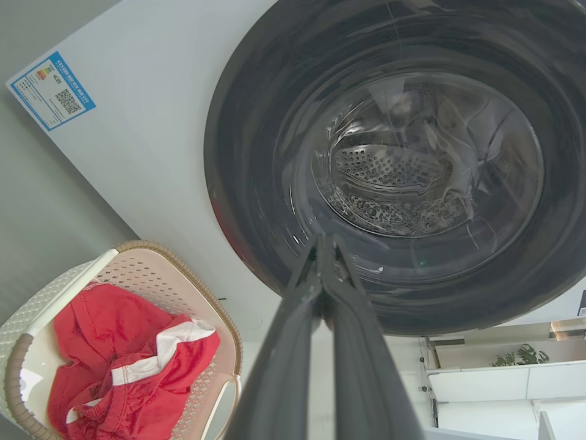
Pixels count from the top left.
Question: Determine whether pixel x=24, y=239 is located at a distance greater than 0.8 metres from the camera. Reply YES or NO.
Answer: NO.

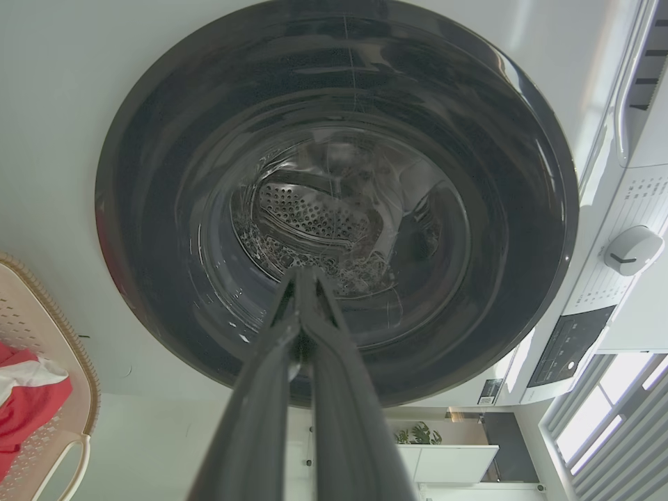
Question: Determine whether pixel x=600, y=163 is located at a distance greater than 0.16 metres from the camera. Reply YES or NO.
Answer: YES.

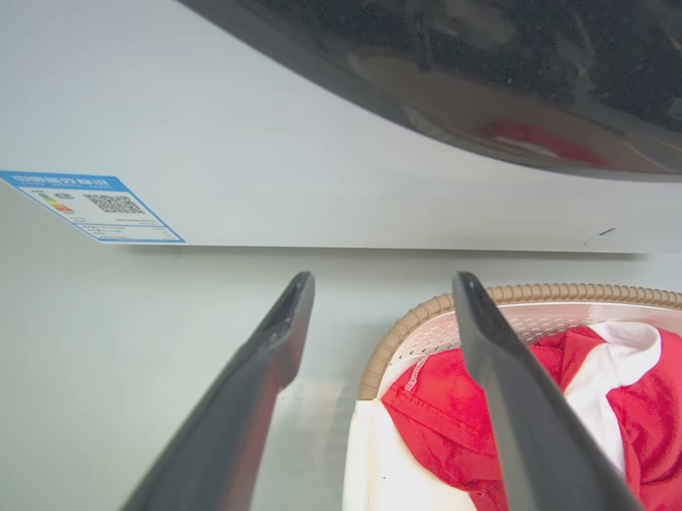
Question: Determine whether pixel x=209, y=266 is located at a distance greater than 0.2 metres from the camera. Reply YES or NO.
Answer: YES.

